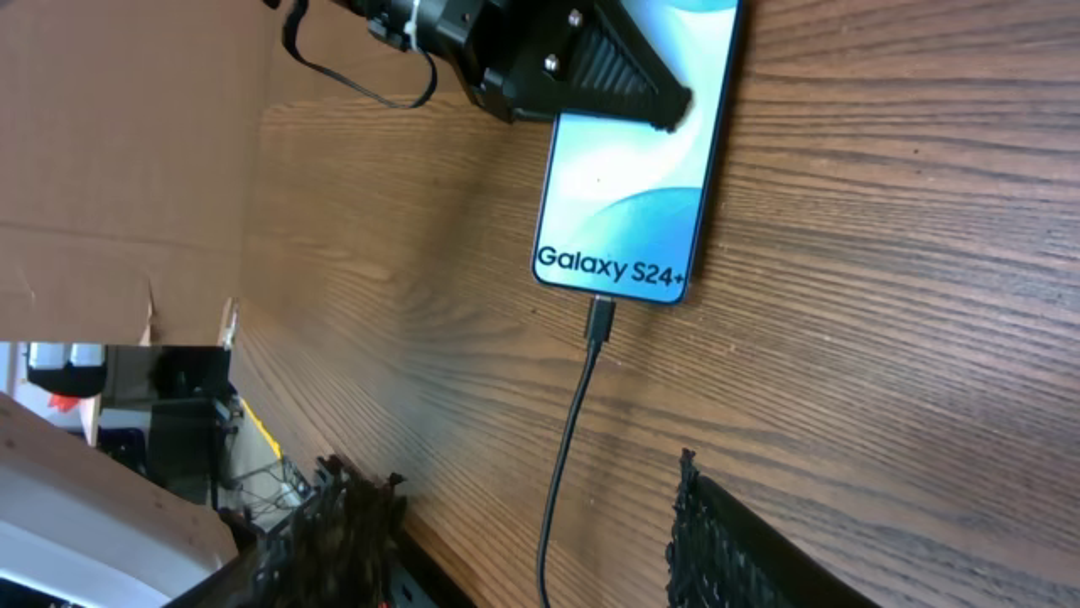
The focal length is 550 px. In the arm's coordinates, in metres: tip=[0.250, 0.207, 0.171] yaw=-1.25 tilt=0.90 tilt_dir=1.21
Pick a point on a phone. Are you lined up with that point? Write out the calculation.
Phone: at (628, 169)
Spot straight below the gripper: (847, 414)
Error right in the picture ≈ -0.078 m
Error up in the picture ≈ 0.111 m
Picture right, in the arm's axes = (cos(yaw), sin(yaw)) = (cos(-1.25), sin(-1.25)) = (0.315, -0.949)
Picture up, in the arm's axes = (-sin(yaw), cos(yaw)) = (0.949, 0.315)
Move = error right × picture right + error up × picture up = -0.078 × (0.315, -0.949) + 0.111 × (0.949, 0.315) = (0.081, 0.109) m
Goal = tip + move = (0.250, 0.207) + (0.081, 0.109) = (0.331, 0.316) m
Distance to move = √(0.081² + 0.109²) = 0.136 m
Lined up (within 0.02 m)? 0.136 ≥ 0.02, so no
